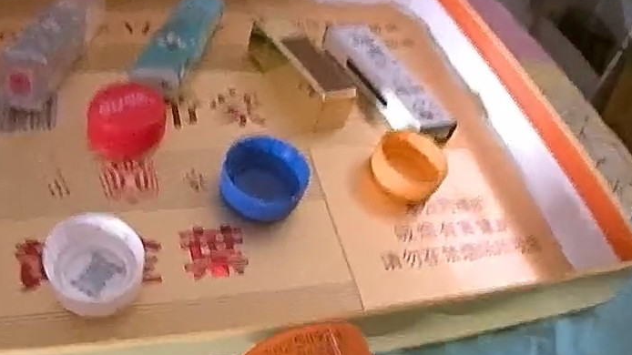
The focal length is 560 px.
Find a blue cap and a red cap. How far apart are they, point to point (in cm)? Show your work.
Blue cap: at (264, 177), depth ≈ 19.8 cm
Red cap: at (127, 118), depth ≈ 18.7 cm
Difference across the image ≈ 5.2 cm
Depth difference = 19.8 − 18.7 = 1.1 cm
Straight-line distance = √(difference across the image² + depth difference²) = √(5.2² + 1.1²) = 5.3 cm
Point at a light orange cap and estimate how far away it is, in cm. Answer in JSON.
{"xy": [410, 164], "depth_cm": 22.5}
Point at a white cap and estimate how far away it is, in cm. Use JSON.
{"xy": [93, 264], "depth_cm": 16.2}
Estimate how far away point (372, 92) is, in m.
0.248
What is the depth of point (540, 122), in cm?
24.3
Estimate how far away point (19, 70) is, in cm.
18.1
